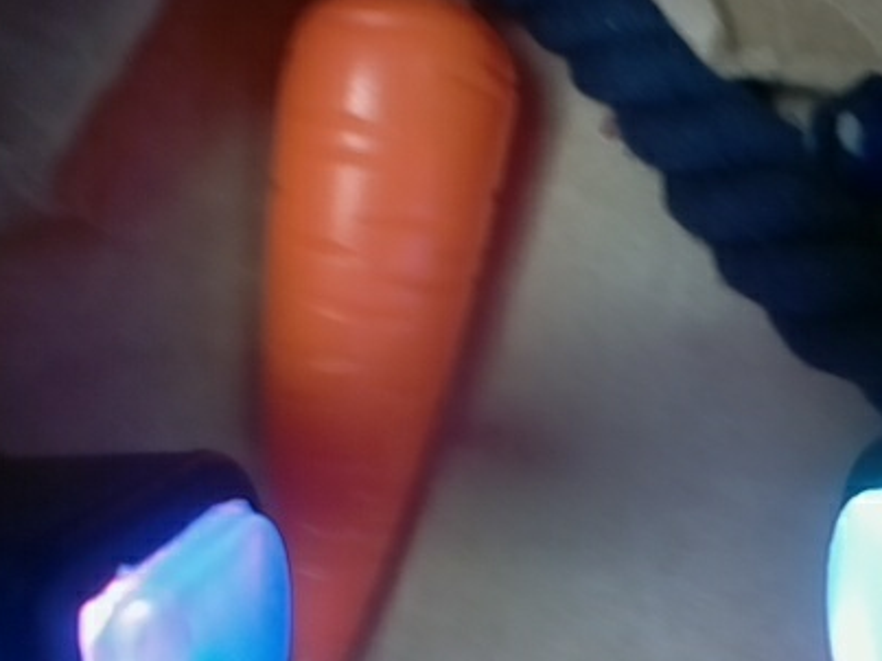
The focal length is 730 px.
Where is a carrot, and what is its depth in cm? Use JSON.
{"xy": [399, 88], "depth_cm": 8.5}
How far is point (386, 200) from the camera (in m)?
0.086
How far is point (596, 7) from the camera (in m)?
0.086
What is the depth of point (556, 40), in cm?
9.3
